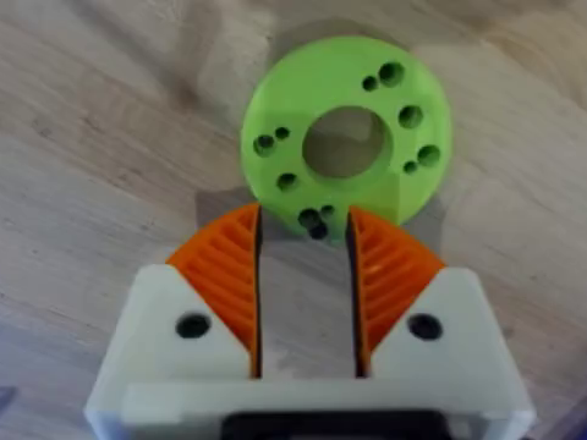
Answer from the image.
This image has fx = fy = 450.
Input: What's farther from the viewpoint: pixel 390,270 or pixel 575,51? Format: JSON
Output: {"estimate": "pixel 575,51"}
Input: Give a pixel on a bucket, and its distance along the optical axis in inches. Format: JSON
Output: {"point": null, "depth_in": null}
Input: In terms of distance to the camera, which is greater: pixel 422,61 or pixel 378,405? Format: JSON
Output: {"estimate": "pixel 422,61"}
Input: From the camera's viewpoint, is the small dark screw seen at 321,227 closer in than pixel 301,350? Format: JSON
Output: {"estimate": true}
